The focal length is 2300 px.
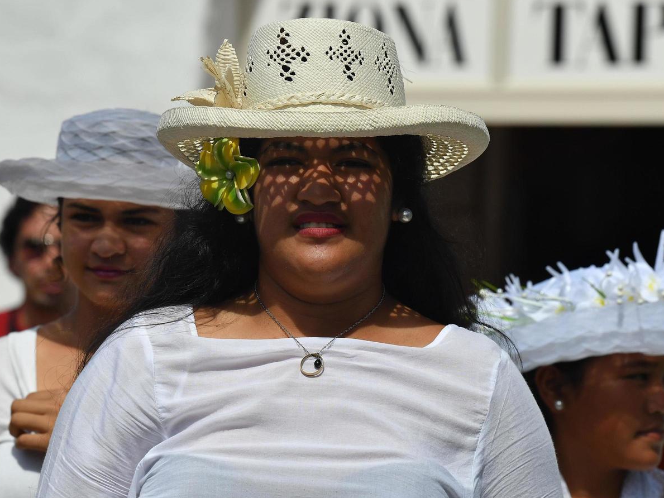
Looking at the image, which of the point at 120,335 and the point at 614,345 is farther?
the point at 614,345

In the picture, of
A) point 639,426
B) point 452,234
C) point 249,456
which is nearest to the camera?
point 249,456

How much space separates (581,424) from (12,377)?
1.48 m

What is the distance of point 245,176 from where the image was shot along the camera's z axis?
156 inches

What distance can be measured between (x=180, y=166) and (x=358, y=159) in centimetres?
193

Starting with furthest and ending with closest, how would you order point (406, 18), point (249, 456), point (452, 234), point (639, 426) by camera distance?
point (406, 18) > point (639, 426) > point (452, 234) > point (249, 456)

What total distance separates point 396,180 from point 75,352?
5.12 ft

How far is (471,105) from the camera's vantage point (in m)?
12.1

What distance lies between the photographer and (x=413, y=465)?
3630 mm

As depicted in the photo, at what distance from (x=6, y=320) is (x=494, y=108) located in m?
5.10

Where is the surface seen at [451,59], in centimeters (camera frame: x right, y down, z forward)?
(63, -100, 1213)

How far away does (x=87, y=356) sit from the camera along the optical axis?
4.42 m

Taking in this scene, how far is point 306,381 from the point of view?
3.77m

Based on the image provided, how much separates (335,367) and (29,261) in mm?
4206

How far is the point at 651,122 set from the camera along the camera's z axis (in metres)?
12.0

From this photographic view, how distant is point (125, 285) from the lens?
483cm

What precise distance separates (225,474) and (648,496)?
94.4 inches

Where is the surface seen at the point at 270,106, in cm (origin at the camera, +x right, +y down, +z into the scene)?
(-11, -25, 396)

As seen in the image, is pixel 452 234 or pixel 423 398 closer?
pixel 423 398

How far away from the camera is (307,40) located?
3.99 m

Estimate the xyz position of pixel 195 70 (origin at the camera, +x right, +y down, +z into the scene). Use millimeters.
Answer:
(-643, -844, 10835)

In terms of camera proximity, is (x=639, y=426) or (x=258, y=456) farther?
(x=639, y=426)

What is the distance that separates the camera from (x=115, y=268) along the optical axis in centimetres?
572
